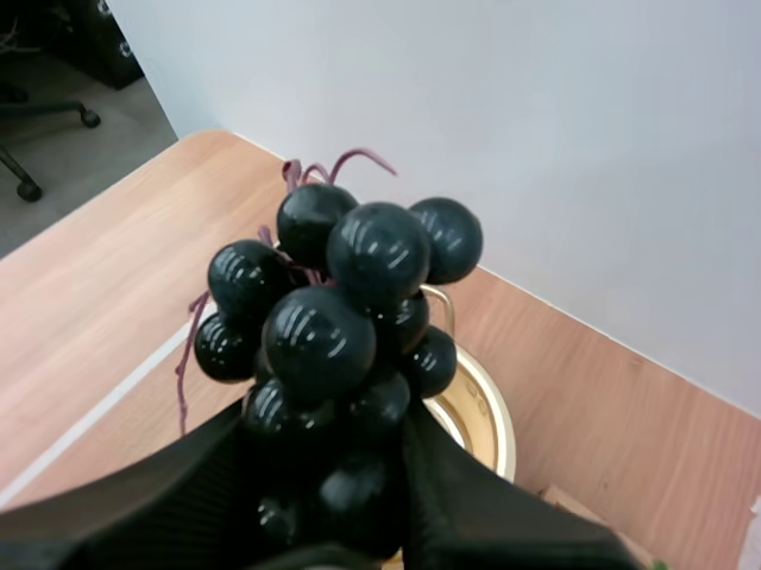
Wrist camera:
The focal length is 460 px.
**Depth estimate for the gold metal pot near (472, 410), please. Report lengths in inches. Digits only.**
11.9

